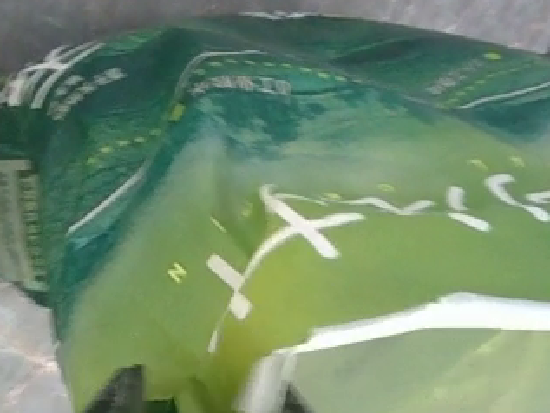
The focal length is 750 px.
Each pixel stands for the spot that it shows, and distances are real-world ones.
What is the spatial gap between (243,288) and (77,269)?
0.054 meters

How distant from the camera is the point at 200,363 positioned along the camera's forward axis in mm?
124

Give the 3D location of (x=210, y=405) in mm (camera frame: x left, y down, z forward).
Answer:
(11, 33, 120)

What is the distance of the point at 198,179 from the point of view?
0.495 feet

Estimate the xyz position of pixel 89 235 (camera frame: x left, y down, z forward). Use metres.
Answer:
(0.043, 0.007, 0.168)

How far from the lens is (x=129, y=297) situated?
14.5 cm

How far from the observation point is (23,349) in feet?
0.994

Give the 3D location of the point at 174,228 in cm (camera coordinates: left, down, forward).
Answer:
(2.0, 0.4, 14.6)

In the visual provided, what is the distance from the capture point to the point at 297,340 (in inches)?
4.60

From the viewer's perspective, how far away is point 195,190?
0.491 feet

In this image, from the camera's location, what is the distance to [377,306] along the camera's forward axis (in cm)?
12.2

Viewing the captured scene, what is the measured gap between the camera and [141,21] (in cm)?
31.8

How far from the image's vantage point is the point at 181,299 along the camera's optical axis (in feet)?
0.441
